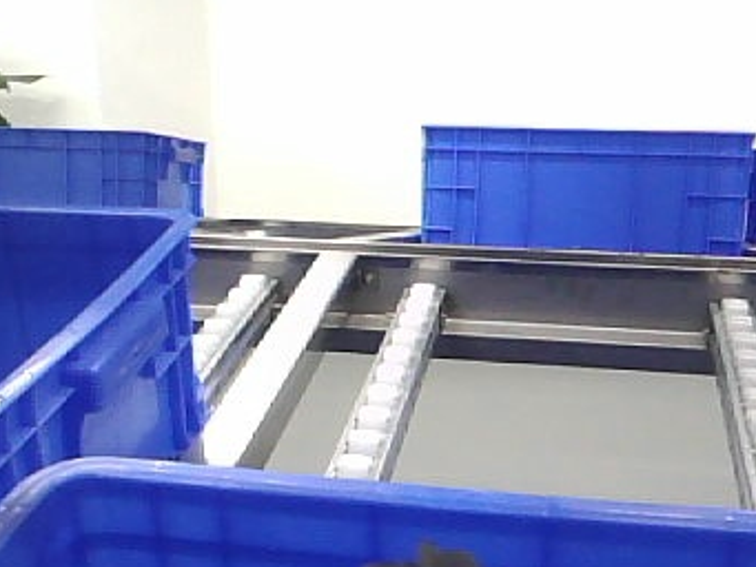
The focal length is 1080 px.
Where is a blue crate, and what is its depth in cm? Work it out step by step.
Pixel: (632, 191)
Edge pixels: (423, 186), (747, 194)
Size in the image = √((747 − 423)² + (194 − 186)²) = 324 px
Real size ≈ 38.8 cm
Depth = focal length × real size ÷ size in the image = 1080 × 38.8 ÷ 324 = 129.3 cm
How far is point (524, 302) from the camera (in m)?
1.035
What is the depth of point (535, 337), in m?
1.034
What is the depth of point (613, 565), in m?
0.415
